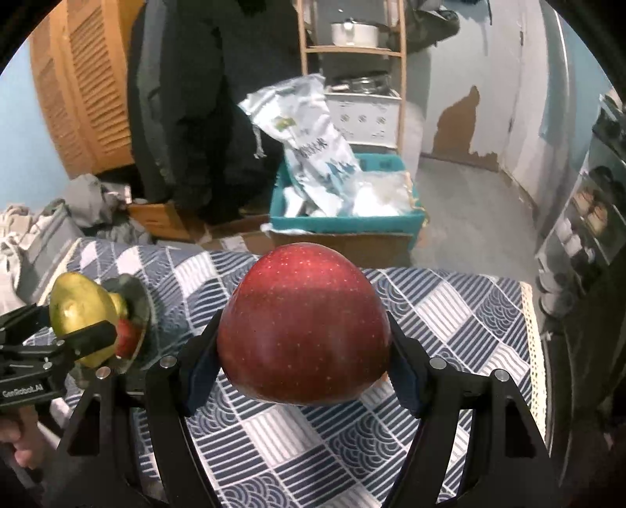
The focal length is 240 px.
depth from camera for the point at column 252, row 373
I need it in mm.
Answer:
Around 71 mm.
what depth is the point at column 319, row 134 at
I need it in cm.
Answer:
It's roughly 55.4 cm from the lens.
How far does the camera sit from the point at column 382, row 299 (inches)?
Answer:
Around 13.3 in.
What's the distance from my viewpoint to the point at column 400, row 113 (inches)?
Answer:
Its depth is about 22.1 in.
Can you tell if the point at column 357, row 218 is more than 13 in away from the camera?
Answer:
yes
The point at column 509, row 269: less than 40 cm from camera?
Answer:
no
